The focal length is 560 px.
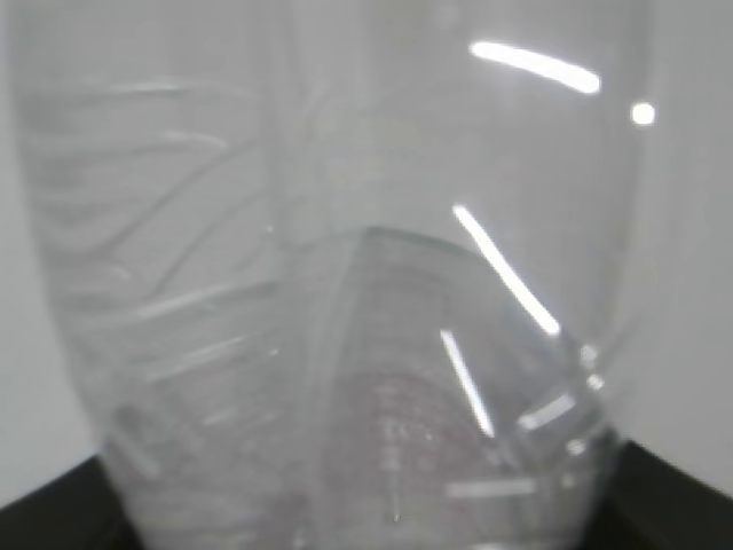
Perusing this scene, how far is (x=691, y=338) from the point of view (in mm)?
282

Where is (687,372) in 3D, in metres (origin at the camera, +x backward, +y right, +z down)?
(-0.280, 0.157, 0.059)

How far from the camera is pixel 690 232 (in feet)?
0.95

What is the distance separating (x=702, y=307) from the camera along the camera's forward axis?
0.927 ft

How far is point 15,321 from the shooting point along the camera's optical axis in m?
0.34

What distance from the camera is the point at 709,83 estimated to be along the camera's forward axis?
300 millimetres

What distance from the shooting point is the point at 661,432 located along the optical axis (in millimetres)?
275

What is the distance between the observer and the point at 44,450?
0.34 meters

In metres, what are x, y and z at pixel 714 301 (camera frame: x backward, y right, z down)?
(-0.281, 0.171, 0.024)

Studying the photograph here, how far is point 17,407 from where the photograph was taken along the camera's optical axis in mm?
337

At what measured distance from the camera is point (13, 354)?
0.34m

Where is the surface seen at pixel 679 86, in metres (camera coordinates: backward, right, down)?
(-0.307, 0.168, -0.091)
